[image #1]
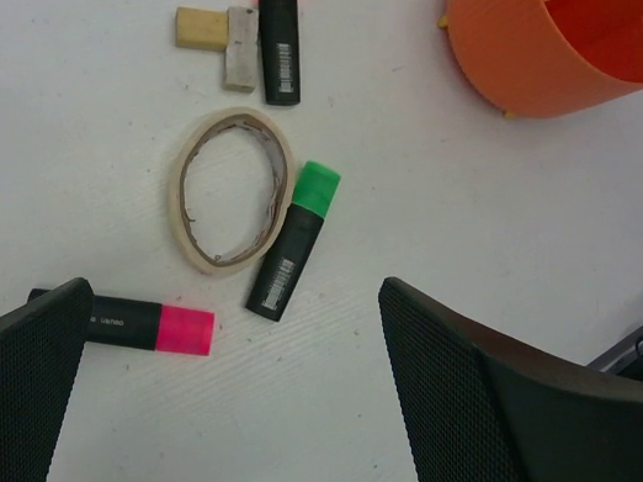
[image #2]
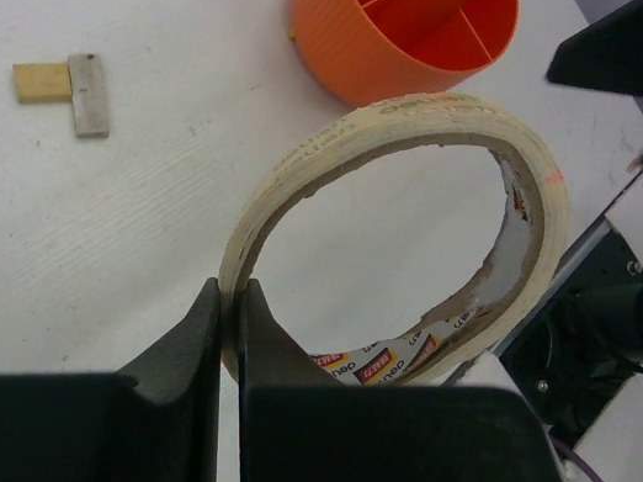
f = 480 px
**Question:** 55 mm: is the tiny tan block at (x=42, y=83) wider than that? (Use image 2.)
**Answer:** No.

